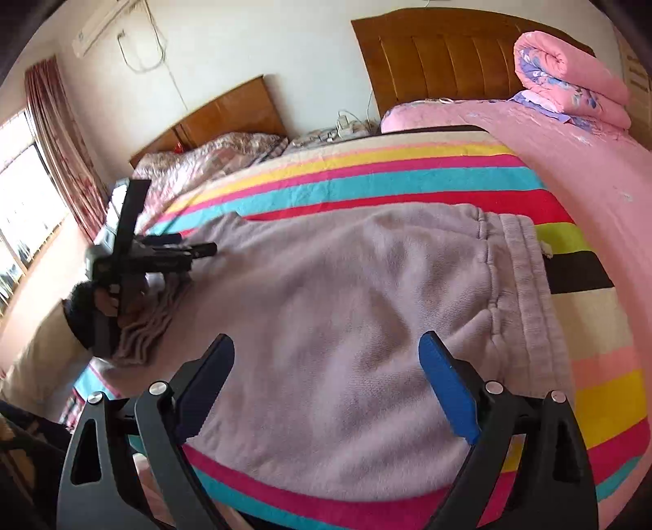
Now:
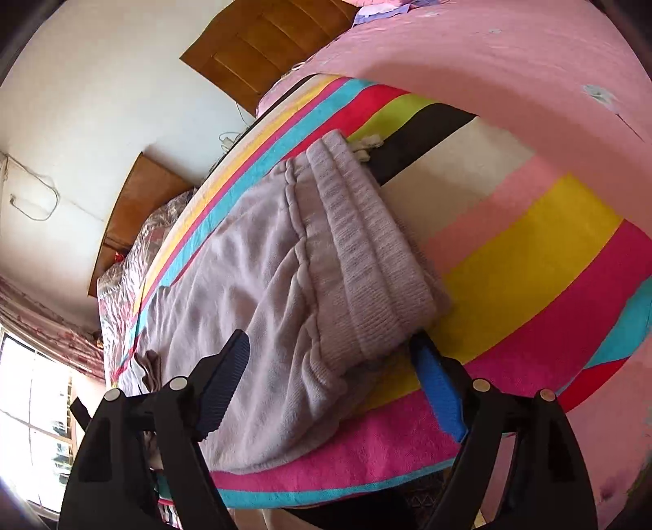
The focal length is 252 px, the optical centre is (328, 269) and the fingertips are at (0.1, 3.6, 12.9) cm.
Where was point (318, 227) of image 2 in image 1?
[511, 305]
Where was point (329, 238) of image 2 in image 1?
[520, 324]
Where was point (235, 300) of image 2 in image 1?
[380, 312]
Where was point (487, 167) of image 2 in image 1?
[607, 334]
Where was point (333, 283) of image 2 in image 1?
[521, 371]
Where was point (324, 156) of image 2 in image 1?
[520, 238]
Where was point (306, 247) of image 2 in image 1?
[501, 320]
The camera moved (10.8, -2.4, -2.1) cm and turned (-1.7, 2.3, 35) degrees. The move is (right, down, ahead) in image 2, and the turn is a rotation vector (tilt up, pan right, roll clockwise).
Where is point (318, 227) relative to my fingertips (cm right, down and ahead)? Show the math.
In image 1: (511, 305)
Lens distortion: too large to triangulate
Depth ≈ 14.8 cm
Right of the camera = (x − centre x) × depth / focal length = (318 − 328) × 14.8 / 252 = -0.6 cm
Down from the camera = (y − centre y) × depth / focal length = (227 − 269) × 14.8 / 252 = -2.5 cm
From the fingertips = (right, down, depth) − fingertips = (-0.6, -2.5, 14.8) − (0.1, 3.6, 12.9) = (-0.7, -6.1, 1.9) cm
Between the fingers? no
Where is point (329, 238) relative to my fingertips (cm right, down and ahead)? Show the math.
In image 1: (520, 324)
Lens distortion: too large to triangulate
Depth ≈ 14.0 cm
Right of the camera = (x − centre x) × depth / focal length = (329 − 328) × 14.0 / 252 = 0.1 cm
Down from the camera = (y − centre y) × depth / focal length = (238 − 269) × 14.0 / 252 = -1.7 cm
From the fingertips = (right, down, depth) − fingertips = (0.1, -1.7, 14.0) − (0.1, 3.6, 12.9) = (0.0, -5.3, 1.1) cm
Between the fingers? no
